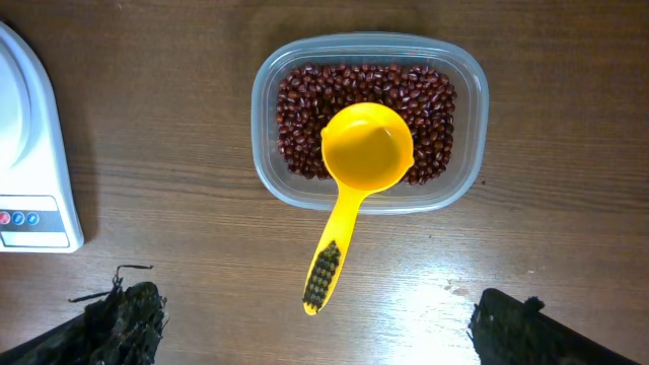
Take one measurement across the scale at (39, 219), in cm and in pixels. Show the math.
Actual size ~ 17.7 cm
Edges: (42, 65), (42, 251)
Size in pixels = 251 - 65 = 186 px
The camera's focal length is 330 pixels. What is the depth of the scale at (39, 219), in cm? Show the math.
Distance = focal length * actual size / size in pixels = 330 * 17.7 / 186 = 31.4 cm
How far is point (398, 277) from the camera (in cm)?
32.8
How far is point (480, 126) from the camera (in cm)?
22.3
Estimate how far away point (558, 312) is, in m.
0.330
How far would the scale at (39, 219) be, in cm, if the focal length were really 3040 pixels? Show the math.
Distance = focal length * actual size / size in pixels = 3040 * 17.7 / 186 = 289.3 cm
